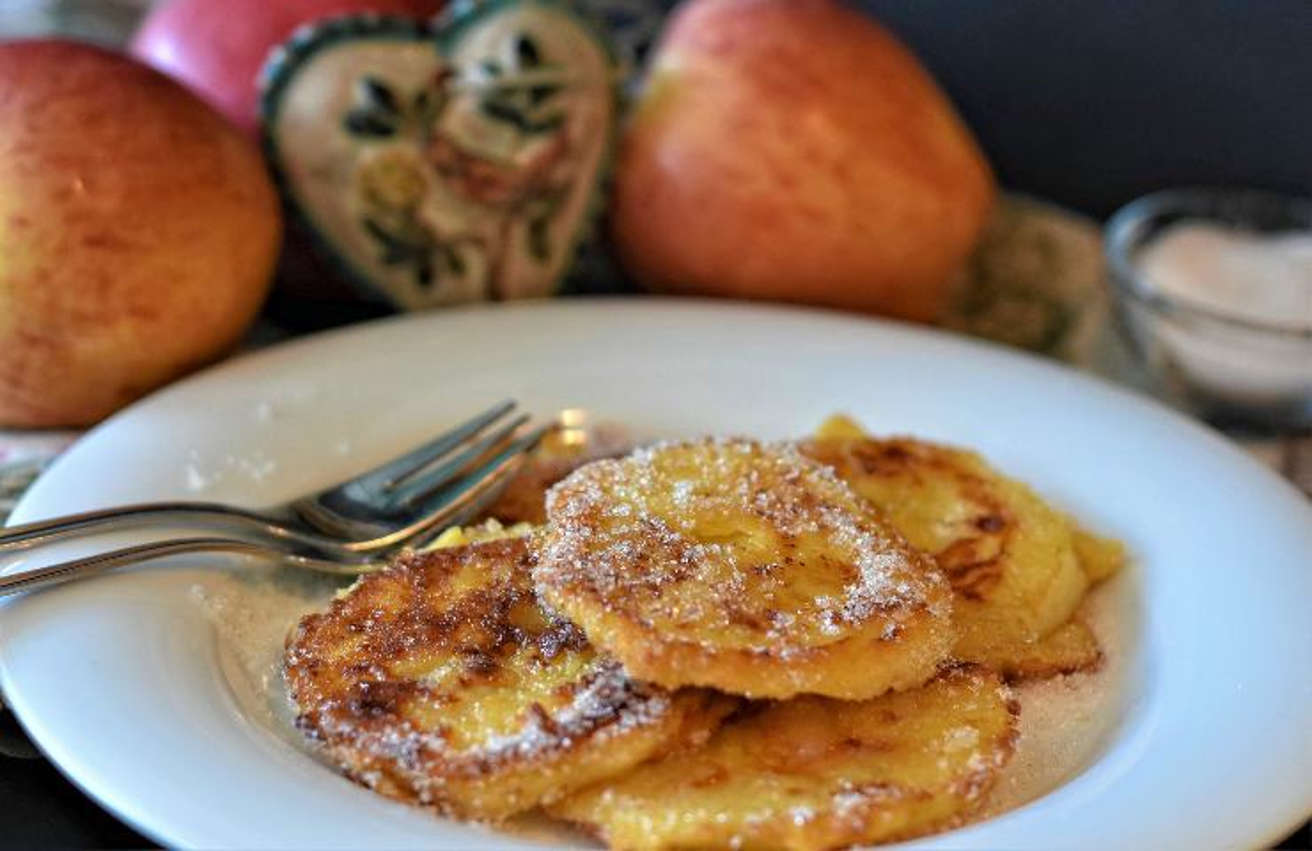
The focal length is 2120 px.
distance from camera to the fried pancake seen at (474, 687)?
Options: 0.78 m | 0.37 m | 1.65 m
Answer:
0.37 m
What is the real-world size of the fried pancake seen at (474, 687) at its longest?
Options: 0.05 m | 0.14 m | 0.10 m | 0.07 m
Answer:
0.07 m
